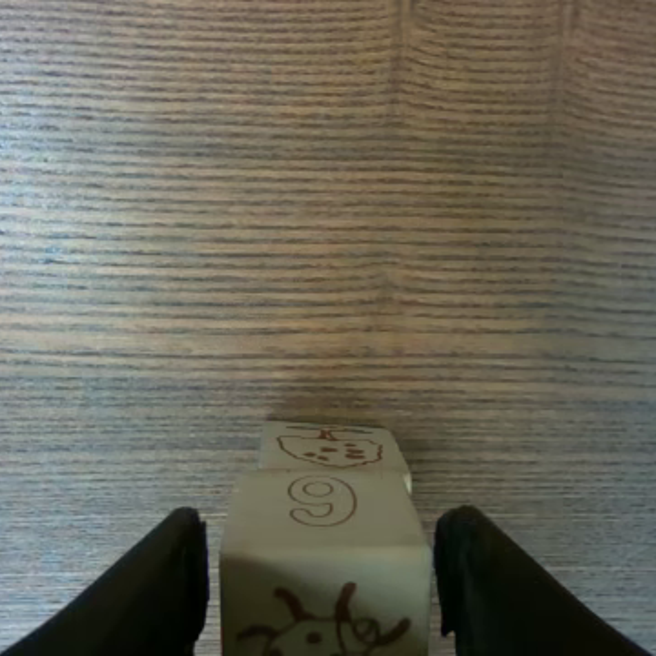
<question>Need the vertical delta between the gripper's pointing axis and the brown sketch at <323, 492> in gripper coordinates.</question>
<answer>up by 0.008 meters</answer>
